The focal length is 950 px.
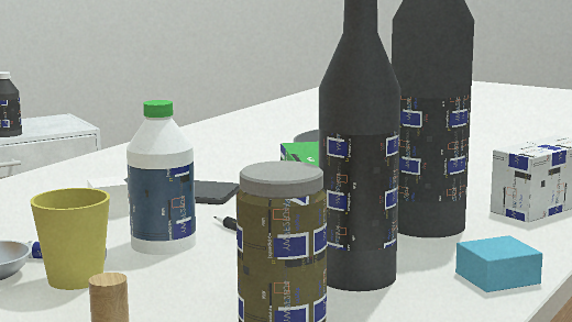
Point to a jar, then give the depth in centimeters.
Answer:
(282,250), 76.3 centimeters

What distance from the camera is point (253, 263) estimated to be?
774mm

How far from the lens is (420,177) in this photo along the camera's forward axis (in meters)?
1.023

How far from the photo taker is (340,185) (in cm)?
87.0

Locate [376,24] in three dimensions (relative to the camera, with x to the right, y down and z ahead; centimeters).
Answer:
(8.2, -12.3, 86.0)

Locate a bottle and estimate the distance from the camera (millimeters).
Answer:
[360,144], 855 millimeters

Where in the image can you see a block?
[498,263]

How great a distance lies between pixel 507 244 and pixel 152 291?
34.4cm

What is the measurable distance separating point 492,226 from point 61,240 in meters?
0.480

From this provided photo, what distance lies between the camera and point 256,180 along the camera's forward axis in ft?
2.492

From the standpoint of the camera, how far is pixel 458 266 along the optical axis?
0.929 meters

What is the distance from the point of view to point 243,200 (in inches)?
30.33

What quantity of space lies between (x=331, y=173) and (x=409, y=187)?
185 mm

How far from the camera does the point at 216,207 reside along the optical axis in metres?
1.156

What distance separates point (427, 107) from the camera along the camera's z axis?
100.3 cm

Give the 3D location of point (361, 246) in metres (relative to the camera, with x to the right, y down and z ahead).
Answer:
(0.070, 0.079, 0.879)

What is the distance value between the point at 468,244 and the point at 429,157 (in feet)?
0.425
